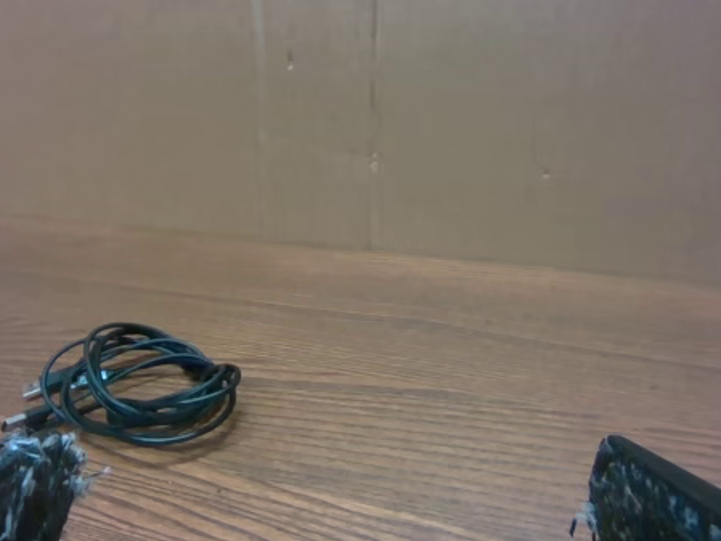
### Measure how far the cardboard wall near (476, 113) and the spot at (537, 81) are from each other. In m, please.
approx. 0.067 m

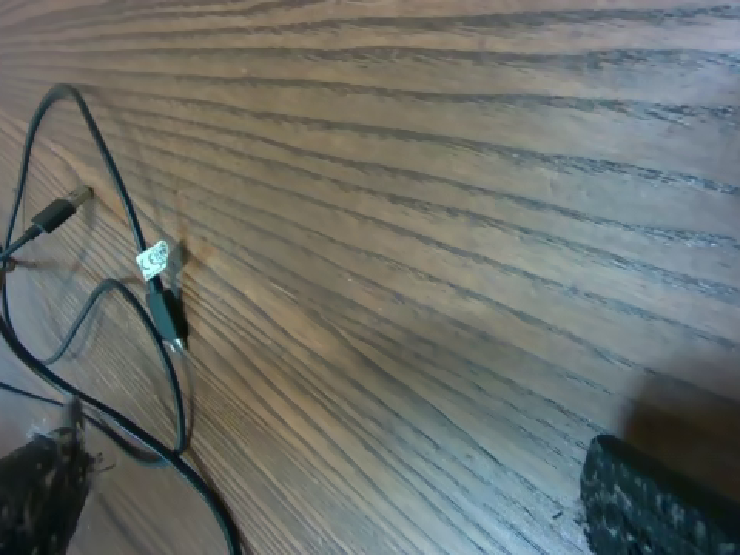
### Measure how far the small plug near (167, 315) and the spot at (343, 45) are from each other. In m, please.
approx. 0.128 m

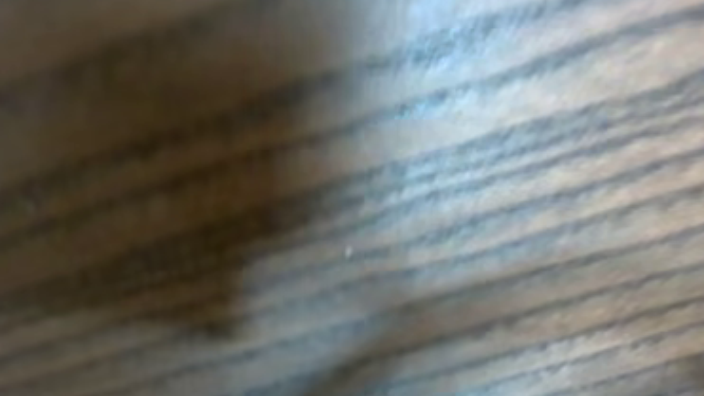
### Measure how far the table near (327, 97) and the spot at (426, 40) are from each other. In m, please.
approx. 0.019 m

